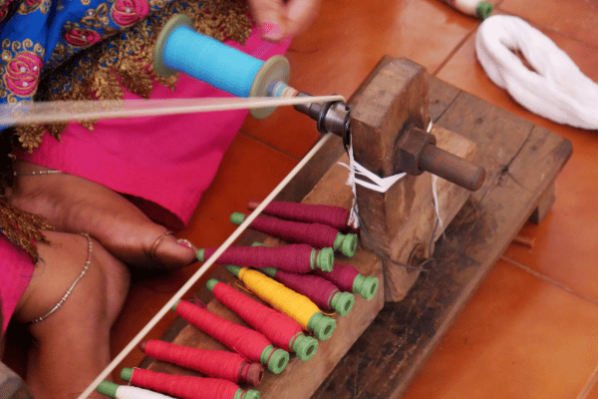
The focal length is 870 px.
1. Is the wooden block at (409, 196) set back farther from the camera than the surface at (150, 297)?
No
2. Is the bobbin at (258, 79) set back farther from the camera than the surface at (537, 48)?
No
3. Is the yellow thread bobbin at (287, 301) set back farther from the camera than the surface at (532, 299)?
No
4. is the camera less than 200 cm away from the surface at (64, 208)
Yes
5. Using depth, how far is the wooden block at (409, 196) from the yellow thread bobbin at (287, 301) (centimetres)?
About 16.0 cm
